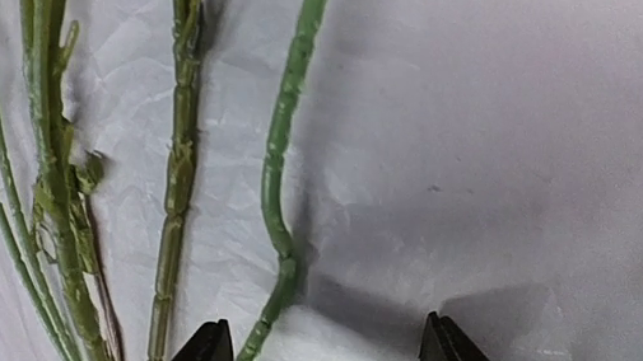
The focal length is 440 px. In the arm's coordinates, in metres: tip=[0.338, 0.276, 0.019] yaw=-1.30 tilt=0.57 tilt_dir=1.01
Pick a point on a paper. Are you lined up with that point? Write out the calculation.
Paper: at (506, 163)
Going straight down, the gripper lands at: (339, 326)
Gap right in the image ≈ 0.038 m
Gap up in the image ≈ 0.043 m
Image right, in the arm's axes = (cos(yaw), sin(yaw)) = (cos(-1.30), sin(-1.30)) = (0.267, -0.964)
Image up, in the arm's axes = (-sin(yaw), cos(yaw)) = (0.964, 0.267)
Move = gap right * image right + gap up * image up = 0.038 * (0.267, -0.964) + 0.043 * (0.964, 0.267) = (0.052, -0.025) m
New position = tip + move = (0.338, 0.276) + (0.052, -0.025) = (0.390, 0.251) m
Distance to move = sqrt(0.052^2 + (-0.025)^2) = 0.058 m
Lined up (within 0.02 m)? 0.058 >= 0.02, so no
